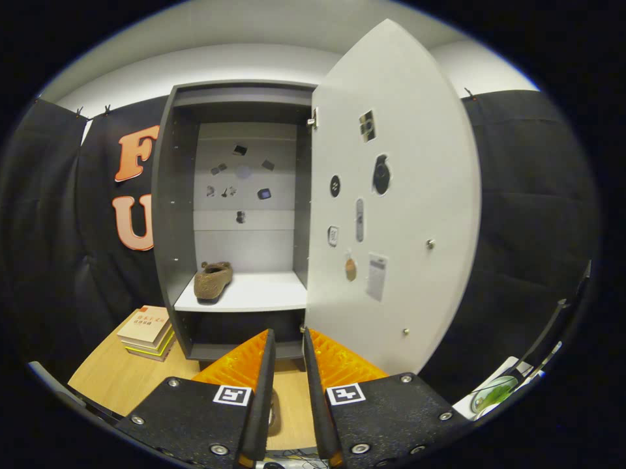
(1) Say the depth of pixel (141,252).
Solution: about 69.1 cm
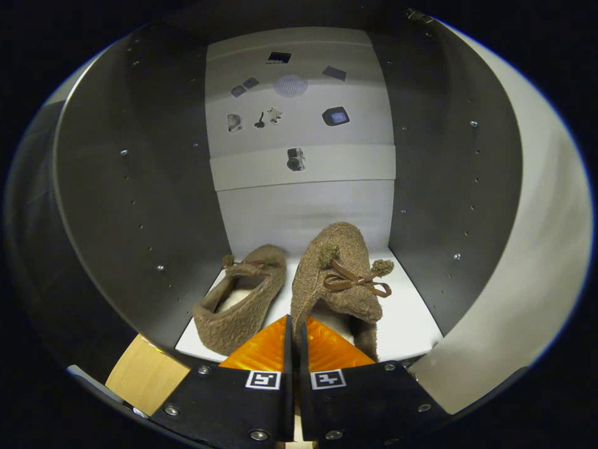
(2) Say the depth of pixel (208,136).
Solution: about 32.1 cm
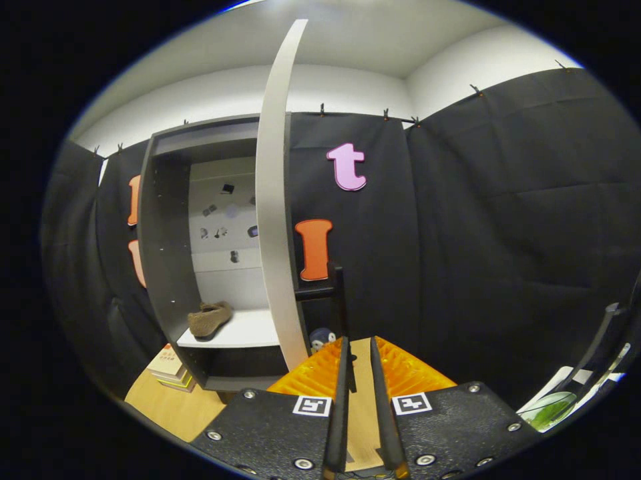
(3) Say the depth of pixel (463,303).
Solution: about 80.2 cm
